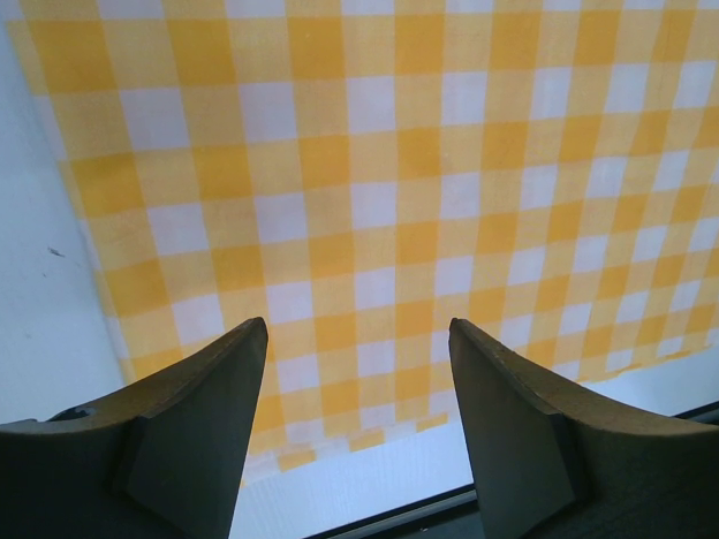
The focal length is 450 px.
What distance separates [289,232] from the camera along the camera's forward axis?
0.781ft

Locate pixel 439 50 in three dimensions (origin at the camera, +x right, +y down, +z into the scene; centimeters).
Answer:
(3.9, -10.6, 21.8)

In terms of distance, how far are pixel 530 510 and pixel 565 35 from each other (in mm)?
236

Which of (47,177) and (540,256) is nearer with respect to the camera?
(47,177)

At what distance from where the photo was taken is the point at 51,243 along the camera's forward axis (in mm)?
214

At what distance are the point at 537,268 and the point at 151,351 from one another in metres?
0.238

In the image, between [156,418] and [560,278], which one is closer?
[156,418]

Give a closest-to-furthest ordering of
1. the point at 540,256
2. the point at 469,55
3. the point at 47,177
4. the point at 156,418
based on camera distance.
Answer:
the point at 156,418 < the point at 47,177 < the point at 469,55 < the point at 540,256

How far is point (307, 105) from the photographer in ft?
0.701

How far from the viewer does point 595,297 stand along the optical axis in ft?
1.048

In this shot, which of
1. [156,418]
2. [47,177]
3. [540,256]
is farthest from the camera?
[540,256]

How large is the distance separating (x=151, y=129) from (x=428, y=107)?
0.432 feet

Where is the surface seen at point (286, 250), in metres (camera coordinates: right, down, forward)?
(-0.039, -0.010, 0.242)

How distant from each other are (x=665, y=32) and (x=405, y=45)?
150 millimetres

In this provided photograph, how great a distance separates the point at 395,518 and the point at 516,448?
341mm

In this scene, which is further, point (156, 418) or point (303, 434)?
point (303, 434)

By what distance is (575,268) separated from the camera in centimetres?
30.2

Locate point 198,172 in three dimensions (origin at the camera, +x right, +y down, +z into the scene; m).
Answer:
(-0.076, -0.046, 0.214)

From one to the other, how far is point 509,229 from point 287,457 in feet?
0.690

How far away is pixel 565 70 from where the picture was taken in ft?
0.783

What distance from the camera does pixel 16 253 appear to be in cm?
21.2

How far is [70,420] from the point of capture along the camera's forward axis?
0.219 feet

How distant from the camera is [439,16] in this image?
0.696 ft
